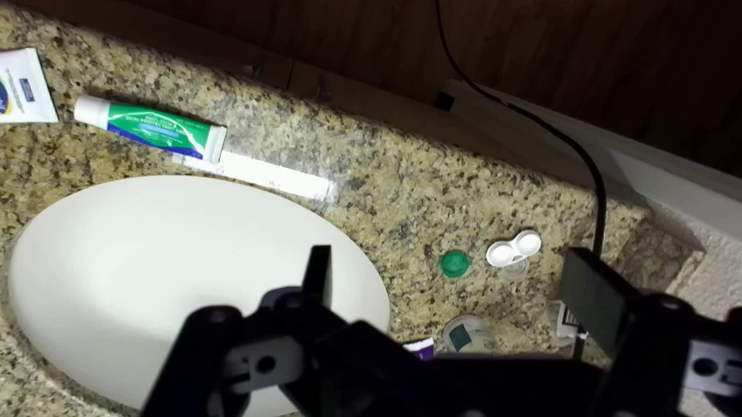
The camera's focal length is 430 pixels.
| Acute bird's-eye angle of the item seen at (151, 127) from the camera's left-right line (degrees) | 20 |
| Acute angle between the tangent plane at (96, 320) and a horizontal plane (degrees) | 1 |
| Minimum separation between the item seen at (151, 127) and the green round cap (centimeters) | 25.3 |
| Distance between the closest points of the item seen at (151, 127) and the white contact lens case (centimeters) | 29.4 |
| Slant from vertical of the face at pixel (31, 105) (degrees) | 86 |
